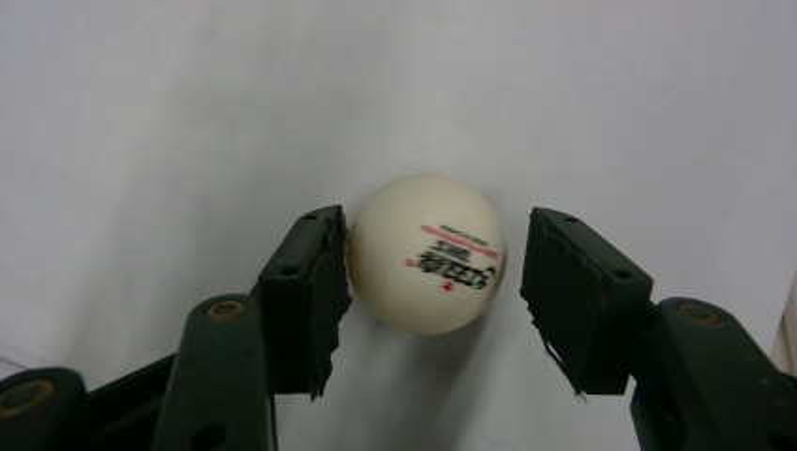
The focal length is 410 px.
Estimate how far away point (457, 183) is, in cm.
9.7
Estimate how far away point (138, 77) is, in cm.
12.6
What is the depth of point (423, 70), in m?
0.13
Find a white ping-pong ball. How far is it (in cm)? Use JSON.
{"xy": [427, 247], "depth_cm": 8.8}
